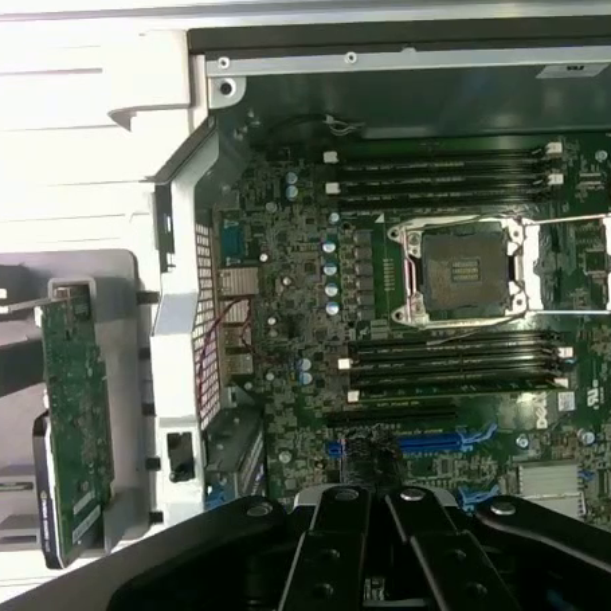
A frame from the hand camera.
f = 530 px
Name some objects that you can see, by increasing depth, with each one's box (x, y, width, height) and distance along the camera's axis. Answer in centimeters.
- green expansion card: [34, 285, 80, 284]; 30.9 cm
- black cable: [262, 113, 99, 33]; 31.3 cm

